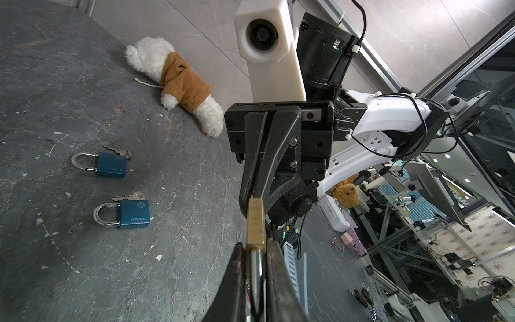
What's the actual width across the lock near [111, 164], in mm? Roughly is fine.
33 millimeters

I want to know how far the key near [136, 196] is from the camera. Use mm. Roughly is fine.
280 millimeters

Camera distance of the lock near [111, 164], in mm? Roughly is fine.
272 millimeters

